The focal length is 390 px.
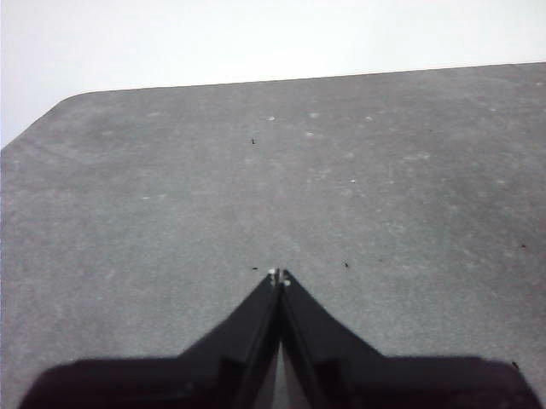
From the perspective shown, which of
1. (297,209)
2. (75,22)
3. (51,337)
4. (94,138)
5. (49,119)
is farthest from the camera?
(75,22)

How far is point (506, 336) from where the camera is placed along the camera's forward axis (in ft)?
0.811

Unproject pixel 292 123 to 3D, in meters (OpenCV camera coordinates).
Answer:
(0.018, -0.117, 0.556)

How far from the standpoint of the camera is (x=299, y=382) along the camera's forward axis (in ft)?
0.298

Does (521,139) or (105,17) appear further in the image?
(105,17)

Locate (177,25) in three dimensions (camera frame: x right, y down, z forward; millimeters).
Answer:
(-176, -311, 674)

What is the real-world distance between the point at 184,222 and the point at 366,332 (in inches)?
7.71

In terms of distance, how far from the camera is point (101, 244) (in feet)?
1.121

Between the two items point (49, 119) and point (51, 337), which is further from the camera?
point (49, 119)

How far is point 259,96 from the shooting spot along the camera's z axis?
0.665m

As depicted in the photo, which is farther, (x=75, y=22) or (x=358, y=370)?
(x=75, y=22)

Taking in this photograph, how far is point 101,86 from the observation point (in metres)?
0.716

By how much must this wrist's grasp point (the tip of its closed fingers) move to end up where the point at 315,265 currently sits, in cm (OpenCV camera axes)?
(2.9, 2.1, 17.6)

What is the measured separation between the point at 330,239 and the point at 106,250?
0.636ft

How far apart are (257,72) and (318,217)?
455mm

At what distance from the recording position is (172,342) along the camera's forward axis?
25.4 centimetres

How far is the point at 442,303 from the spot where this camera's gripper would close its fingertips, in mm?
184

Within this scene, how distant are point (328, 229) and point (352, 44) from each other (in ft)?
1.620

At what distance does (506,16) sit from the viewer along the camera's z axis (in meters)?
0.707

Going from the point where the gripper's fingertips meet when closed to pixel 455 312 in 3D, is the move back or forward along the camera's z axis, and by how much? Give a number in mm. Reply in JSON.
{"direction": "forward", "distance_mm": 132}

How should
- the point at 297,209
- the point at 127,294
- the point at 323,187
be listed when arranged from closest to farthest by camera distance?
1. the point at 127,294
2. the point at 297,209
3. the point at 323,187

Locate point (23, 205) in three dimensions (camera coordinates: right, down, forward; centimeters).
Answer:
(-26.5, 0.1, 40.3)

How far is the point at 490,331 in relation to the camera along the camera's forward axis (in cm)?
25.1

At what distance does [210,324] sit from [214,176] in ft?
0.683

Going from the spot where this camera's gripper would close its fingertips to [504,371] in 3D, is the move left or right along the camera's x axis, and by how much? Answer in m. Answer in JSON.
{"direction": "right", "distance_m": 0.032}

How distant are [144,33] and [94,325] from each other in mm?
568

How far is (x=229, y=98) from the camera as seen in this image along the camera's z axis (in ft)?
2.178
